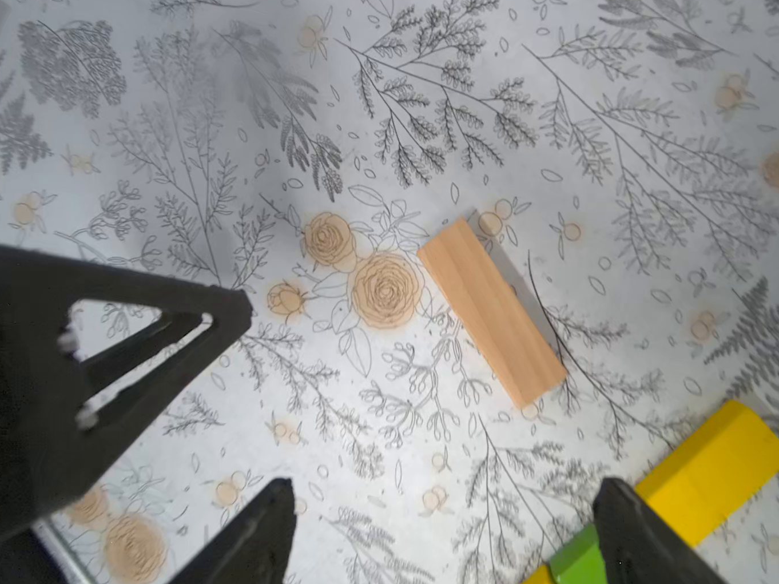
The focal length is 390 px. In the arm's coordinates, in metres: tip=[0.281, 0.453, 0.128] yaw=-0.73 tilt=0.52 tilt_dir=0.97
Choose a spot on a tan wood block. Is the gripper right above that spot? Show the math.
Tan wood block: at (505, 336)
Spot straight below the gripper: (462, 394)
Gap right in the image ≈ 0.022 m
Gap up in the image ≈ 0.031 m
Image right, in the arm's axes = (cos(yaw), sin(yaw)) = (cos(-0.73), sin(-0.73)) = (0.745, -0.667)
Image up, in the arm's axes = (-sin(yaw), cos(yaw)) = (0.667, 0.745)
Move = gap right · image right + gap up · image up = 0.022 · (0.745, -0.667) + 0.031 · (0.667, 0.745) = (0.037, 0.008) m
Target = tip + move = (0.281, 0.453) + (0.037, 0.008) = (0.318, 0.461) m
Distance to move = √(0.037² + 0.008²) = 0.038 m
Lined up (within 0.02 m)? 0.038 ≥ 0.02, so no
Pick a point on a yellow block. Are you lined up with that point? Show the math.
Yellow block: at (731, 457)
Spot straight below the gripper: (462, 394)
Gap right in the image ≈ 0.126 m
Gap up in the image ≈ -0.021 m
Image right, in the arm's axes = (cos(yaw), sin(yaw)) = (cos(-0.73), sin(-0.73)) = (0.745, -0.667)
Image up, in the arm's axes = (-sin(yaw), cos(yaw)) = (0.667, 0.745)
Move = gap right · image right + gap up · image up = 0.126 · (0.745, -0.667) + (-0.021) · (0.667, 0.745) = (0.080, -0.100) m
Target = tip + move = (0.281, 0.453) + (0.080, -0.100) = (0.361, 0.353) m
Distance to move = √(0.080² + (-0.100)²) = 0.128 m
Lined up (within 0.02 m)? 0.128 ≥ 0.02, so no
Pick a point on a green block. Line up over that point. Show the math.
Green block: at (578, 572)
Spot straight below the gripper: (462, 394)
Gap right in the image ≈ 0.057 m
Gap up in the image ≈ -0.075 m
Image right, in the arm's axes = (cos(yaw), sin(yaw)) = (cos(-0.73), sin(-0.73)) = (0.745, -0.667)
Image up, in the arm's axes = (-sin(yaw), cos(yaw)) = (0.667, 0.745)
Move = gap right · image right + gap up · image up = 0.057 · (0.745, -0.667) + (-0.075) · (0.667, 0.745) = (-0.008, -0.094) m
Target = tip + move = (0.281, 0.453) + (-0.008, -0.094) = (0.273, 0.359) m
Distance to move = √((-0.008)² + (-0.094)²) = 0.094 m
Lined up already (within 0.02 m)? 0.094 ≥ 0.02, so no
